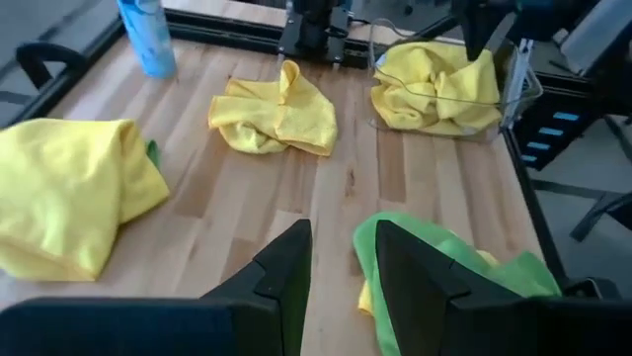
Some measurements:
Input: Can you tell whether the fuzzy yellow towel at pixel column 431, row 88 is broader than 30 cm? Write 1 for yes and 0 for no.
Output: 0
Input: Give me the depth of the green towel at pixel column 523, row 275.
Output: 37.4 cm, roughly.
Input: How far off is the fuzzy yellow towel at pixel column 431, row 88 from whoever took this picture?
Output: 50.2 cm, roughly.
